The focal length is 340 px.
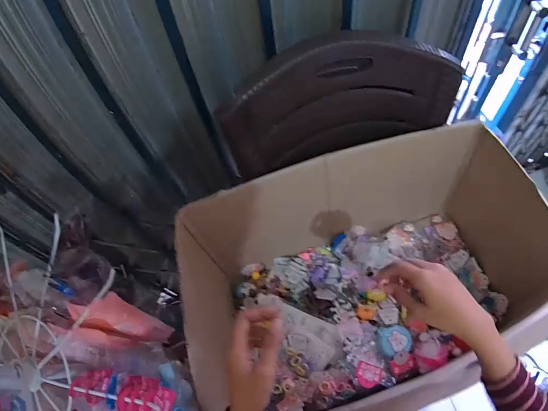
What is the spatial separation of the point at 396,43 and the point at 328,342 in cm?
56.4

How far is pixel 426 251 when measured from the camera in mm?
674

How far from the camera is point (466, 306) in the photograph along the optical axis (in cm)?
28.4

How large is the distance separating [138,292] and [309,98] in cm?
86.5

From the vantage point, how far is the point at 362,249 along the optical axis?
70.1 cm

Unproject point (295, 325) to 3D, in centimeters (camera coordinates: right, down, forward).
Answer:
(3.7, 23.0, 61.4)

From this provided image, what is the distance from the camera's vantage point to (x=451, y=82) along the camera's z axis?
477 millimetres

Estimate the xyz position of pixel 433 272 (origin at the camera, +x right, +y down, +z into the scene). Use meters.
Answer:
(0.161, 0.067, 0.309)

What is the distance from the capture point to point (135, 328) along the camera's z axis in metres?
0.368

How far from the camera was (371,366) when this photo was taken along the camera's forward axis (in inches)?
20.89

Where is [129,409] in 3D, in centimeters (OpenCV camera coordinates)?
(-15.6, 19.6, 27.0)

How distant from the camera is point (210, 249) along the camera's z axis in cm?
60.4

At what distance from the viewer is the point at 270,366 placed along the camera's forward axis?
0.957ft

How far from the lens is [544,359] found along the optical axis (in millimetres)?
972
